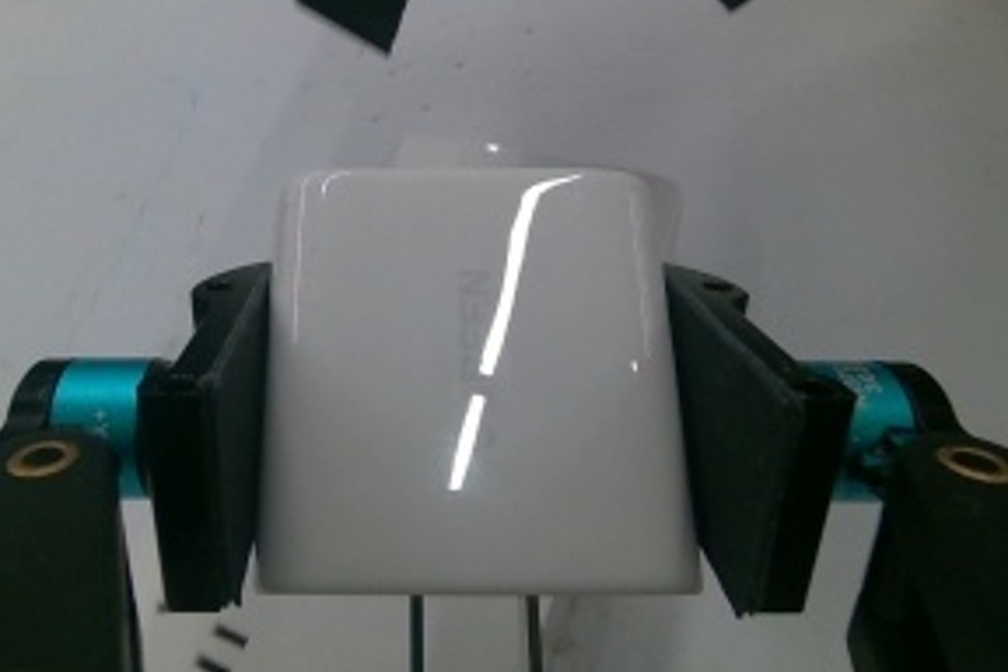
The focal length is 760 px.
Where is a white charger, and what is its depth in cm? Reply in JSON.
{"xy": [477, 463], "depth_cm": 7.3}
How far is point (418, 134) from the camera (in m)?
0.277
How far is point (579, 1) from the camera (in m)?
0.312
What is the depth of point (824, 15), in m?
0.281
